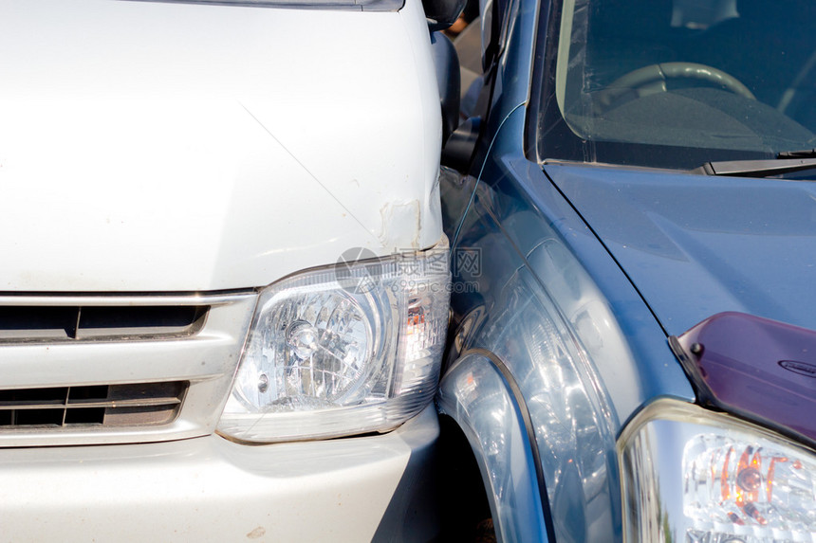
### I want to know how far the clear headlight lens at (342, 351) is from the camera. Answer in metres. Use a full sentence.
From the lens, the clear headlight lens at (342, 351) is about 1.749 metres away.

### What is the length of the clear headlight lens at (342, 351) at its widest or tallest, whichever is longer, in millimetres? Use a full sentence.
Taking its longest dimension, the clear headlight lens at (342, 351) measures about 420 millimetres.

